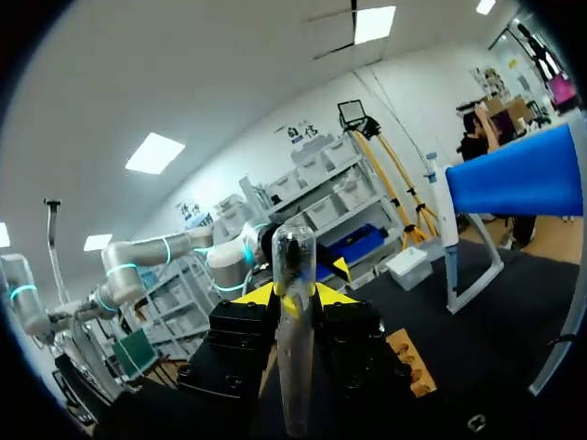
> For this image, determine the depth of pixel column 218, row 111. A rough figure will do. Answer in a sentence.
Pixel column 218, row 111 lies at roughly 187 cm from the camera.
> how far away is pixel column 436, row 232 from the camera in this shot
A rough figure will do. Answer in a sentence.
In this image, the depth of pixel column 436, row 232 is roughly 200 cm.
> Please tell me the depth of pixel column 266, row 67 as seen from the camera. A rough figure will do. Answer in a sentence.
Measured from the camera, pixel column 266, row 67 is 157 cm away.
> Depth-wise, pixel column 309, row 133 or pixel column 274, row 57: which comes first? Answer in a sentence.
In the comparison between pixel column 309, row 133 and pixel column 274, row 57, the closer to the camera is pixel column 274, row 57.
> How far is pixel column 436, row 232 located from pixel column 398, row 72? A rough figure will do. Answer in a sentence.
distance from pixel column 436, row 232 to pixel column 398, row 72 is roughly 241 cm
> Which object, pixel column 398, row 72 or pixel column 140, row 302, has more distance to the camera? Answer in a sentence.
Of pixel column 398, row 72 and pixel column 140, row 302, the one with the larger depth is pixel column 140, row 302.
> Now find how far pixel column 274, row 57 is from pixel column 266, row 67. A rough figure will do. Answer in a sentence.
The segment joining pixel column 266, row 67 and pixel column 274, row 57 has a length of 15 cm.
